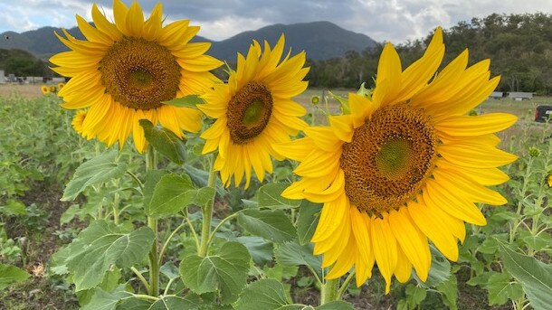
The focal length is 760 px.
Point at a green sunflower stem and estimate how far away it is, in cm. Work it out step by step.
Location: (155, 230)
Endpoints: (149, 146), (155, 295)
Apparent size = √((155 − 149)² + (295 − 146)²) = 149 px
Physical size ≈ 18.0 cm
Depth = focal length × physical size ÷ apparent size = 760 × 18.0 ÷ 149 = 91.8 cm
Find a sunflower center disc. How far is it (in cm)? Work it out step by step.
Location: (388, 159)
Endpoints: (358, 209), (418, 109)
Apparent size = √((418 − 358)² + (209 − 109)²) = 117 px
Physical size ≈ 10.8 cm
Depth = focal length × physical size ÷ apparent size = 760 × 10.8 ÷ 117 = 70.2 cm
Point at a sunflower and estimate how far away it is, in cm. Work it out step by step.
Location: (402, 167)
Endpoints: (328, 277), (483, 61)
Apparent size = √((483 − 328)² + (277 − 61)²) = 266 px
Physical size ≈ 24.7 cm
Depth = focal length × physical size ÷ apparent size = 760 × 24.7 ÷ 266 = 70.6 cm
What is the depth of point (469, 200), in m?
0.715
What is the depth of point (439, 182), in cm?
73.1
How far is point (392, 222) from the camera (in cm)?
72.7
